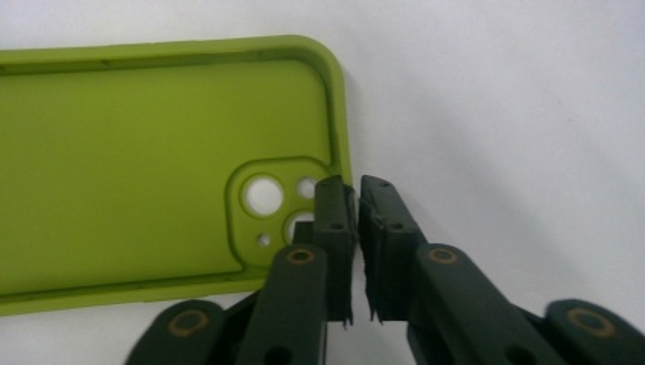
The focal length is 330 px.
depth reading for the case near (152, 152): 9.0 centimeters
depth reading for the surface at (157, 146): 9.0 centimeters
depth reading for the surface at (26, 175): 9.0 centimeters
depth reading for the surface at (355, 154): 11.5 centimeters
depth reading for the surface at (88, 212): 9.1 centimeters
